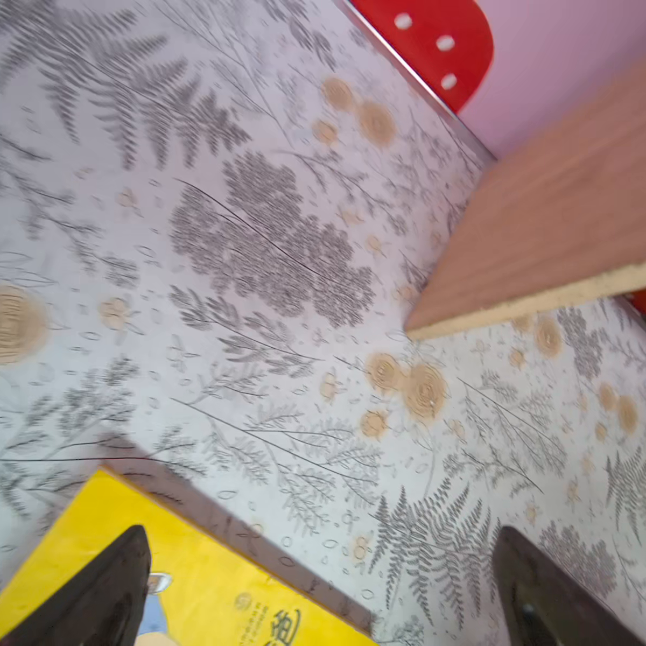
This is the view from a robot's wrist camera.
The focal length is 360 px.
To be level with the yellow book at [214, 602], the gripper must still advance 5.7 centimetres.
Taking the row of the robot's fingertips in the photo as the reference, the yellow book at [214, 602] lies below it.
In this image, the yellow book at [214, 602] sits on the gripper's left.
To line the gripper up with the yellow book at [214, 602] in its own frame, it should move 5.8 centimetres left and 12.3 centimetres down.
